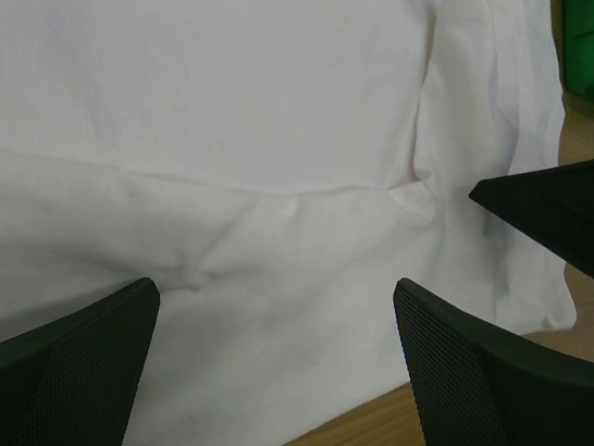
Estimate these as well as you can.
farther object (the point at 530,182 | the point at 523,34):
the point at 523,34
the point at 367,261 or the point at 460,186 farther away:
the point at 460,186
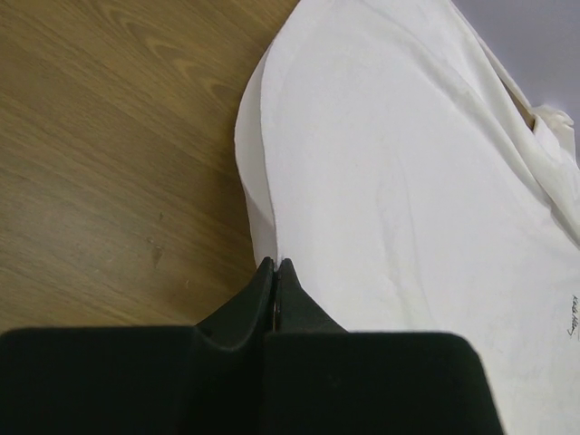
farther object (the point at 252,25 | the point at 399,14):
the point at 399,14
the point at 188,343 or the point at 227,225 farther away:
the point at 227,225
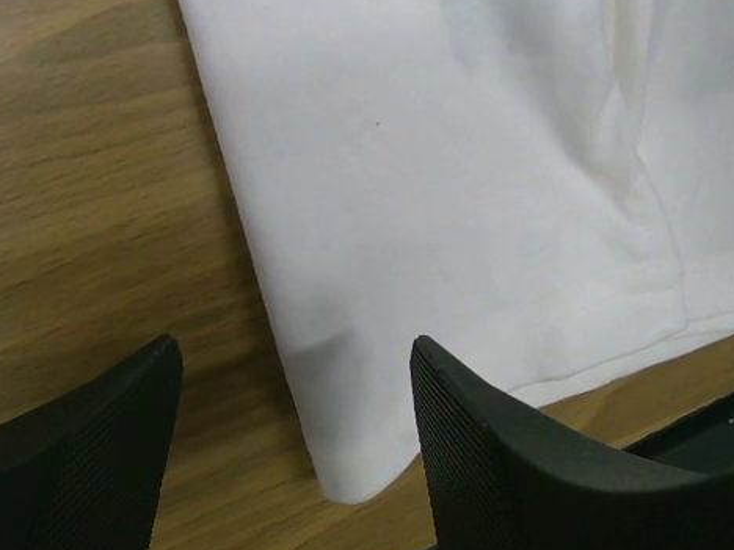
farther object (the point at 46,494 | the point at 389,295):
the point at 389,295
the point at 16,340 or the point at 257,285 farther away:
the point at 257,285
